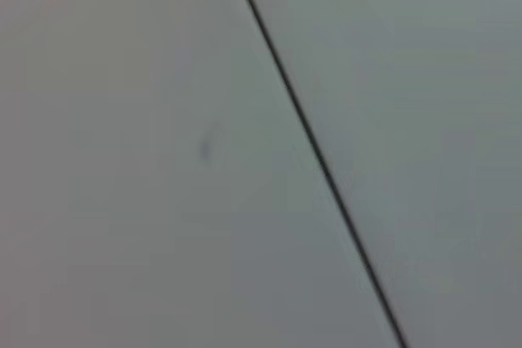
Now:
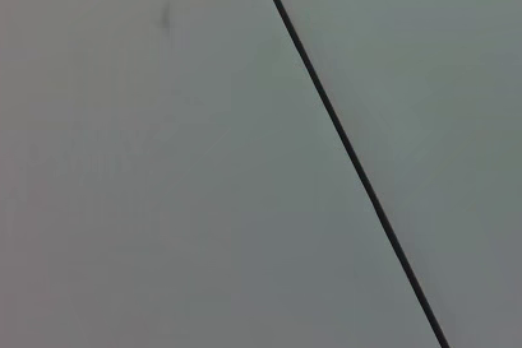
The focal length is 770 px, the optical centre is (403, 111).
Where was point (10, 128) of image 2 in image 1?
[57, 244]
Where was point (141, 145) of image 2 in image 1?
[179, 266]
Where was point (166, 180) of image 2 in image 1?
[201, 302]
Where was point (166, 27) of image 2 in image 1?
[211, 151]
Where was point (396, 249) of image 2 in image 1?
out of view
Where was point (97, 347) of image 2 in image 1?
out of view
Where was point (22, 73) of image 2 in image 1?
[72, 191]
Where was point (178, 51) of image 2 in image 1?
[220, 175]
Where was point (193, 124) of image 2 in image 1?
[231, 246]
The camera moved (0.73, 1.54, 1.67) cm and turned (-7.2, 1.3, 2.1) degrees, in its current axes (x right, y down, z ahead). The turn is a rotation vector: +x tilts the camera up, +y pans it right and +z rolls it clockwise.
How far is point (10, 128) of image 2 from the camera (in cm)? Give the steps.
Same point in image 1: (57, 244)
Lens distortion: too large to triangulate
Estimated depth: about 35.7 cm
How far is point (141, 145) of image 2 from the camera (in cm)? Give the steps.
Same point in image 1: (179, 266)
Lens distortion: small
Corrected for the turn = (179, 266) rotated by (7.2, -1.3, -2.1) degrees = (168, 176)
Disparity in y = 176 - 145 = 31 px
Pixels from centre = 176 - 111 = 65 px
Depth = (focal length * move down - pixels from centre * move ahead) / disparity = (770 * 1.54 - 65 * 1.67) / 31 = (1185.8 - 108.55) / 31 = 1077.25 / 31 = 34.8 cm
